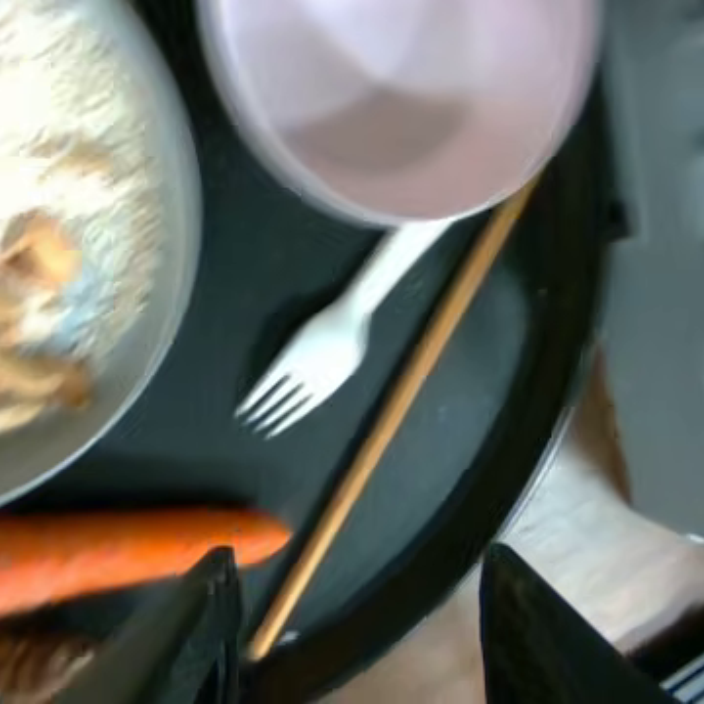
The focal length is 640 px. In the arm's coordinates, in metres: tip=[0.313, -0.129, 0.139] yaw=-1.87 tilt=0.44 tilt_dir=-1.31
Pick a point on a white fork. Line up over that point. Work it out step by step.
White fork: at (321, 354)
Spot straight below the gripper: (210, 359)
Offset right in the image ≈ 0.038 m
Offset up in the image ≈ 0.001 m
Image right, in the arm's axes = (cos(yaw), sin(yaw)) = (cos(-1.87), sin(-1.87)) = (-0.295, -0.956)
Image up, in the arm's axes = (-sin(yaw), cos(yaw)) = (0.956, -0.295)
Move = offset right * image right + offset up * image up = 0.038 * (-0.295, -0.956) + 0.001 * (0.956, -0.295) = (-0.010, -0.037) m
Target = tip + move = (0.313, -0.129) + (-0.010, -0.037) = (0.303, -0.166) m
Distance to move = sqrt((-0.010)^2 + (-0.037)^2) = 0.038 m
Lined up already (within 0.02 m)? 0.038 >= 0.02, so no
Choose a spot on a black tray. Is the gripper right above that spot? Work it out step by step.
Black tray: at (178, 456)
Spot straight below the gripper: (210, 359)
Offset right in the image ≈ -0.013 m
Offset up in the image ≈ -0.036 m
Image right, in the arm's axes = (cos(yaw), sin(yaw)) = (cos(-1.87), sin(-1.87)) = (-0.295, -0.956)
Image up, in the arm's axes = (-sin(yaw), cos(yaw)) = (0.956, -0.295)
Move = offset right * image right + offset up * image up = -0.013 * (-0.295, -0.956) + (-0.036) * (0.956, -0.295) = (-0.031, 0.023) m
Target = tip + move = (0.313, -0.129) + (-0.031, 0.023) = (0.282, -0.106) m
Distance to move = sqrt((-0.031)^2 + 0.023^2) = 0.039 m
Lined up (within 0.02 m)? 0.039 >= 0.02, so no
